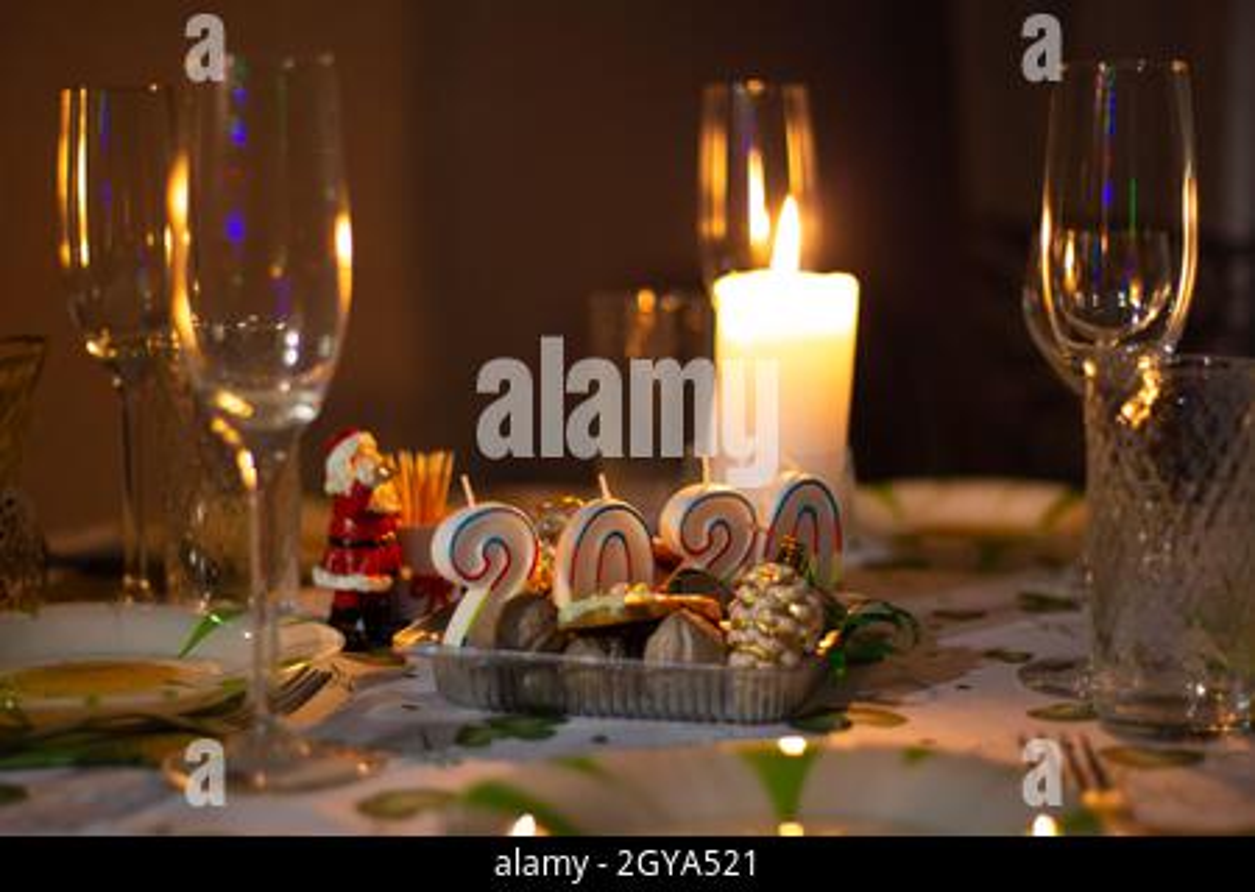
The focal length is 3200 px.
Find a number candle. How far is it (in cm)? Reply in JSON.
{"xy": [483, 556], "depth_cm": 107.9}
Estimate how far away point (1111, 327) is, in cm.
114.5
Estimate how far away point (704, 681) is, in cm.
103.3
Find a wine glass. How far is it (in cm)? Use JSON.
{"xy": [263, 330], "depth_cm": 97.1}
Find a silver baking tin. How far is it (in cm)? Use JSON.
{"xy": [620, 687], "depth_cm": 104.1}
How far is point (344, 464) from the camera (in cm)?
114.7
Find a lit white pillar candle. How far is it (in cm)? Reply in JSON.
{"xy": [796, 352], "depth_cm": 122.5}
